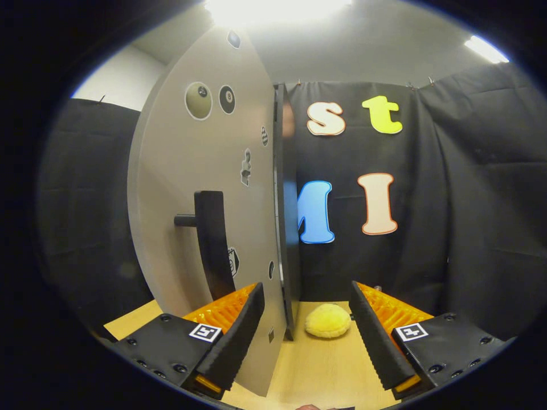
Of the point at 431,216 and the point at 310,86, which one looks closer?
the point at 431,216

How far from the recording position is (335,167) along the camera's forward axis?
749mm

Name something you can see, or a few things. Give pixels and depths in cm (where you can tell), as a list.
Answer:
- light wooden bench (317, 365)
- grey cabinet door (195, 185)
- soft yellow fluffy shoe (327, 319): 52.4 cm

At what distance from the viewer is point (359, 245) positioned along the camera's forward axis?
2.330 ft

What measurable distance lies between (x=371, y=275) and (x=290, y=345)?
494 millimetres

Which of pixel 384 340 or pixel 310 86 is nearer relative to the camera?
pixel 384 340

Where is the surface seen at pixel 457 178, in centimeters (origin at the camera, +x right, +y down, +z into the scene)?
(72.7, -14.0, 47.3)

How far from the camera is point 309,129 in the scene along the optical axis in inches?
30.91

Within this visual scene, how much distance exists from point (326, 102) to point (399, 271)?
3.238 ft

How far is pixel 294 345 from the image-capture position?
1.462 ft

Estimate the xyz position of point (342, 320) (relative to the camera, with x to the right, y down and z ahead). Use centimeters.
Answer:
(21.9, 47.1, 50.4)

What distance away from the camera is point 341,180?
742 millimetres

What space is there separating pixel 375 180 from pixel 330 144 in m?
0.263

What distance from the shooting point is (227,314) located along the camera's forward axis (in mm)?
101

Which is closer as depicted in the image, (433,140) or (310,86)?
(433,140)

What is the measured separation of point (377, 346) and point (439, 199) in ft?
2.646

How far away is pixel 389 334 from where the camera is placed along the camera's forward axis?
6.1 centimetres

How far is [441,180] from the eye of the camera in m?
0.543
